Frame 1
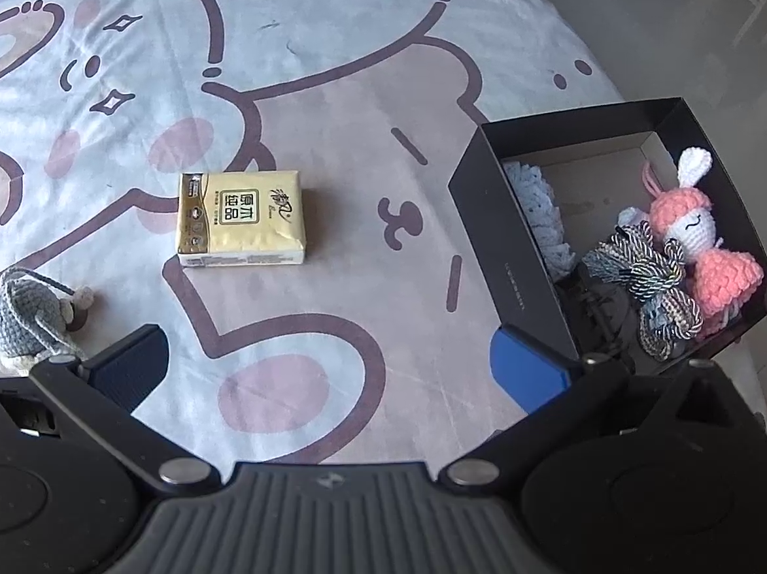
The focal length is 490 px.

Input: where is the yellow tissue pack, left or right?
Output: left
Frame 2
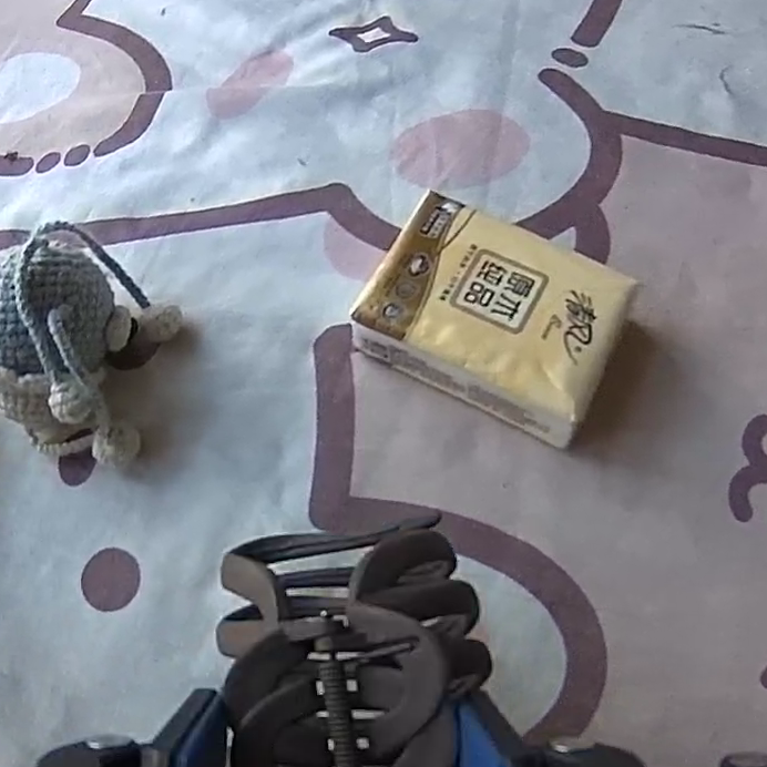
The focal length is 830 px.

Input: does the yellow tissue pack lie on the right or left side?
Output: right
